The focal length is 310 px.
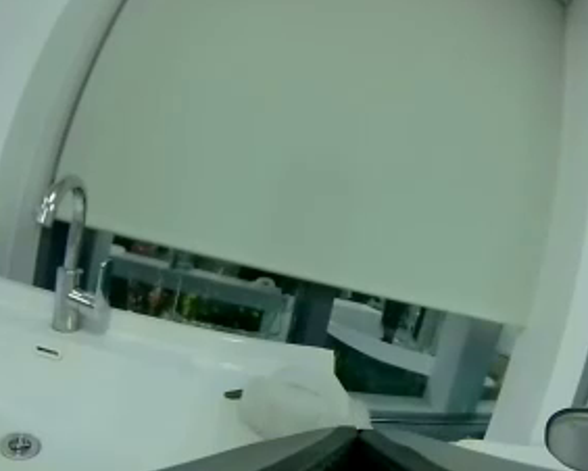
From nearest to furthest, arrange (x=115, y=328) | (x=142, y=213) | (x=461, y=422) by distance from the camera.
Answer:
(x=115, y=328) → (x=142, y=213) → (x=461, y=422)

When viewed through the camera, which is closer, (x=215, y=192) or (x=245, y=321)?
(x=215, y=192)

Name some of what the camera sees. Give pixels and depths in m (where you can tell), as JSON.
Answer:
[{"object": "drain", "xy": [21, 447]}, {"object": "large drawn roller blind", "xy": [328, 98], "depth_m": 0.824}, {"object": "chrome tap", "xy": [69, 259], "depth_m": 0.504}]

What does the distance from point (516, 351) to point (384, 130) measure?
3.026 ft

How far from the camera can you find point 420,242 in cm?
85.6

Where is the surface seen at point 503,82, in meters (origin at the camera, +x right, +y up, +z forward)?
(0.715, 0.571, 0.923)

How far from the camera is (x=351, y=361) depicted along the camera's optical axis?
145.3 centimetres

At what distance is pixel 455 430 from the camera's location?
1.06 meters

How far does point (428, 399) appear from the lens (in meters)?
1.30

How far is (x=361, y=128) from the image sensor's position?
83.6cm

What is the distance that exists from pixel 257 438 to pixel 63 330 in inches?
15.66

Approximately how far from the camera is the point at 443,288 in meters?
0.87

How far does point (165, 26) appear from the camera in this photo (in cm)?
76.5

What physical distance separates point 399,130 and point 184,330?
0.75m

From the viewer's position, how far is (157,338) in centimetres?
56.1

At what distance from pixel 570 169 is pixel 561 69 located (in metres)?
0.48

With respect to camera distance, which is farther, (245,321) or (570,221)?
(245,321)

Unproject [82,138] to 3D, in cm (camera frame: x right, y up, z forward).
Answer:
(-53.1, 24.8, 73.4)
